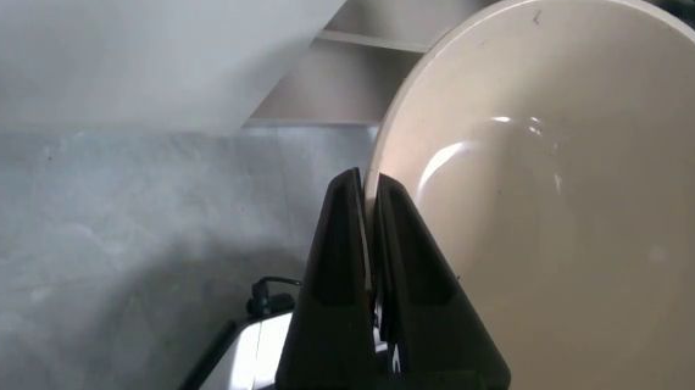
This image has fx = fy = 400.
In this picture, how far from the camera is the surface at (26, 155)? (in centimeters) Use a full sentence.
The range from the camera to the surface at (26, 155) is 60.7 centimeters.
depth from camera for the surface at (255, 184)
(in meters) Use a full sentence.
The distance from the camera to the surface at (255, 184) is 0.799 meters.
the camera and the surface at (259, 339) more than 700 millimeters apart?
nope
